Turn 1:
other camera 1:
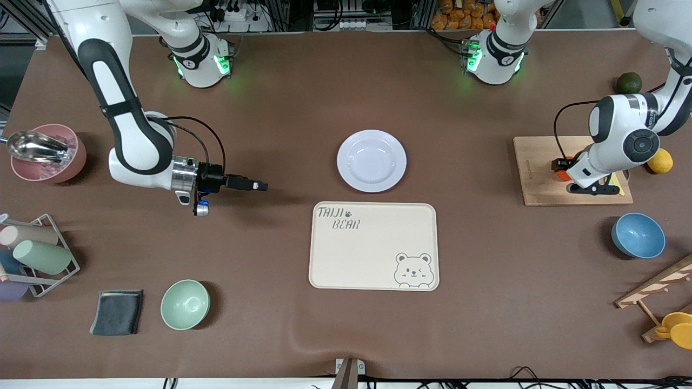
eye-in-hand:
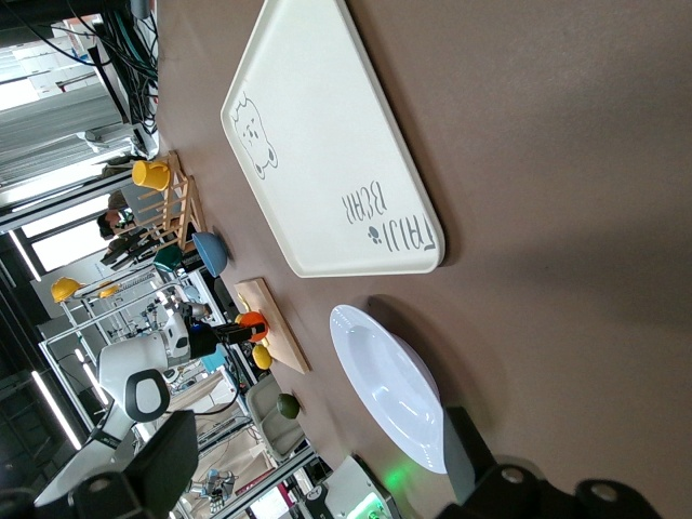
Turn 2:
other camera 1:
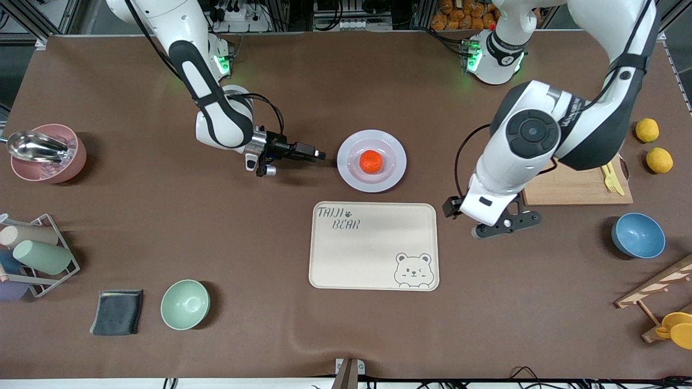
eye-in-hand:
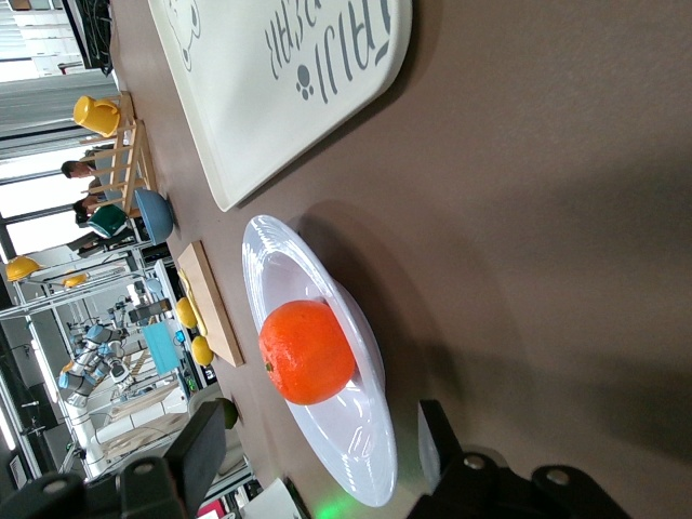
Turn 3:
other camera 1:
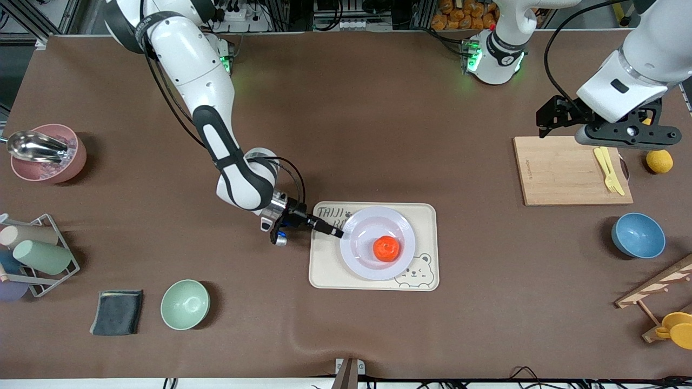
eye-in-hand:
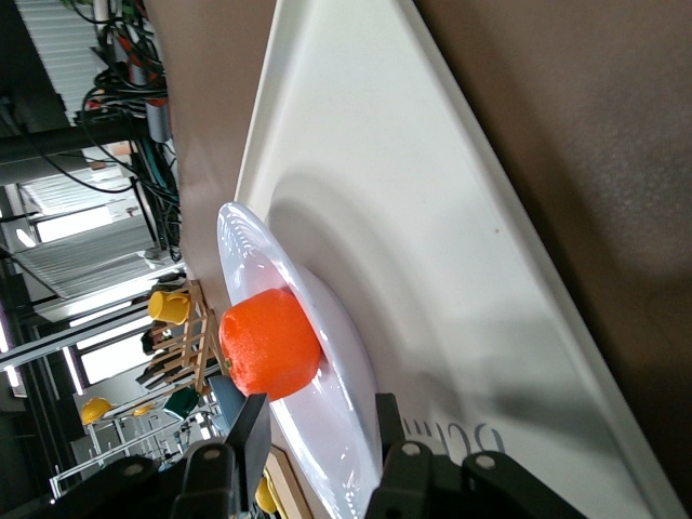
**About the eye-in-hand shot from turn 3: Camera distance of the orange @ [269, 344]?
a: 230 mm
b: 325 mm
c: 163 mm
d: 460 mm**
a

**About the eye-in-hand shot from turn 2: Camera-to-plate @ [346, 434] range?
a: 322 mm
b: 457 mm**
a

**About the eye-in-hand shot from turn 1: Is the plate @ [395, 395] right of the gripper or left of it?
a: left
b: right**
b

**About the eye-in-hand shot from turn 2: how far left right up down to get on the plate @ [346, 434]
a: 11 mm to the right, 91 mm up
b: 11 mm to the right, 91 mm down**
b

